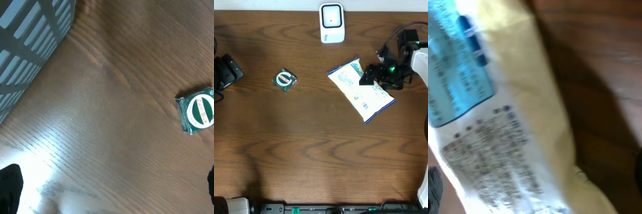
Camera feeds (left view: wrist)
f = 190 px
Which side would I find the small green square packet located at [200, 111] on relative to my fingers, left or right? right
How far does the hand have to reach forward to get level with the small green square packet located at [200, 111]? approx. 0.211 m
